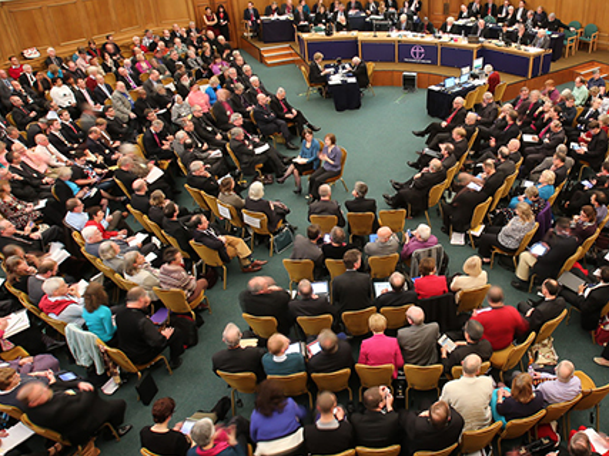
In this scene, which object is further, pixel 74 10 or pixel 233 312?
pixel 74 10

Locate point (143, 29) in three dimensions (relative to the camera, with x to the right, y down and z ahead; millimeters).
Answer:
(-5093, -6624, 17951)

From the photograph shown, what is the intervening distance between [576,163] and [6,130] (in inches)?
460

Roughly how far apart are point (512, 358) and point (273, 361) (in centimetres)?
255

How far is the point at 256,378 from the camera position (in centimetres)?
561

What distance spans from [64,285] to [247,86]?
8845mm

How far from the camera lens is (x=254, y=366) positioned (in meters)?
5.68

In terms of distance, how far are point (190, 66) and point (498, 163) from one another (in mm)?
10088

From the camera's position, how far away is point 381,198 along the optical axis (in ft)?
31.7

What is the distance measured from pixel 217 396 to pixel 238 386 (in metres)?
0.81

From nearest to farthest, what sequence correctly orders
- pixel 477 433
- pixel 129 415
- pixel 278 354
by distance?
pixel 477 433 → pixel 278 354 → pixel 129 415

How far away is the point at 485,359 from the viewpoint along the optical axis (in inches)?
201

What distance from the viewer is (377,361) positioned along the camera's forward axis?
5359 millimetres

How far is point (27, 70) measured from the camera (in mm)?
13927

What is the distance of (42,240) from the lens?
8.45 meters

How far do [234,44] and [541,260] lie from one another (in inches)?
623

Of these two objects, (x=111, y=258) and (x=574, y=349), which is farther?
(x=111, y=258)

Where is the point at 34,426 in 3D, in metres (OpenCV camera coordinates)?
(-2.40, 1.82, 5.50)

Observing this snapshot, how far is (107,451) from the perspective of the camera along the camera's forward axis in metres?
6.06

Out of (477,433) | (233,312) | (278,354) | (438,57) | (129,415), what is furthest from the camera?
(438,57)

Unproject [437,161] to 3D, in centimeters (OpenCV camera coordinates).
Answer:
(227, -113, 831)

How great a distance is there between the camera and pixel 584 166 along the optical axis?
9.21 metres

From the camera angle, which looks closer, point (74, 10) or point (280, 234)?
point (280, 234)
